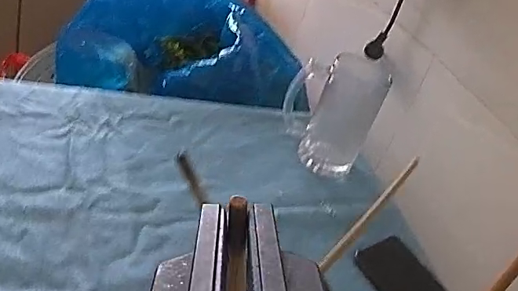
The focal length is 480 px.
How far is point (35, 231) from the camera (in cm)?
42.7
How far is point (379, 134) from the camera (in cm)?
85.1
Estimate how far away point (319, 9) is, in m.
1.089
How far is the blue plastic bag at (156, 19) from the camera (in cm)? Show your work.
Real span ≈ 37.9 cm
Edge pixels: (79, 11), (277, 34)
Apparent span = √((277 - 79)² + (34 - 11)²) = 199 px
Depth = focal length · real span / apparent span = 480 · 37.9 / 199 = 91.4 cm
